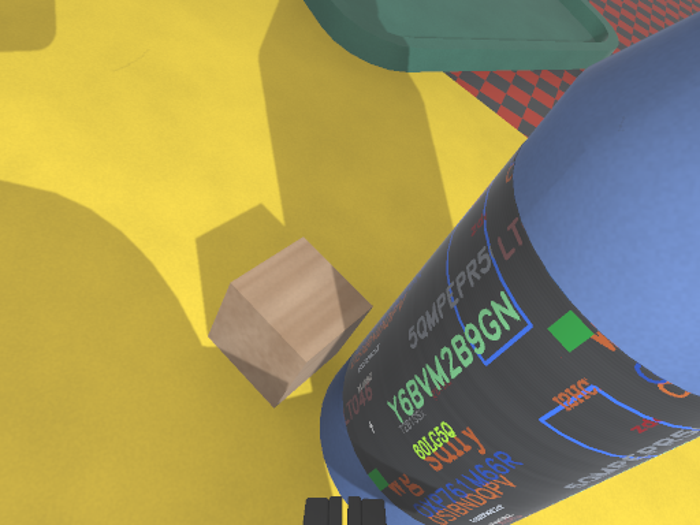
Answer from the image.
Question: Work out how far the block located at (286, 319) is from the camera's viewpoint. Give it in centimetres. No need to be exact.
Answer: 13 centimetres

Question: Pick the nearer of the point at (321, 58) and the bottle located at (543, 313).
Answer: The bottle located at (543, 313)

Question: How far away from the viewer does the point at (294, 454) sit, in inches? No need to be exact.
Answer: 5 inches

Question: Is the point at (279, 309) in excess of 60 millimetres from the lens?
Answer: Yes

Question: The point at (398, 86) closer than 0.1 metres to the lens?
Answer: No

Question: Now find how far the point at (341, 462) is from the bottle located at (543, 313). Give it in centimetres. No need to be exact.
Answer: 7 centimetres

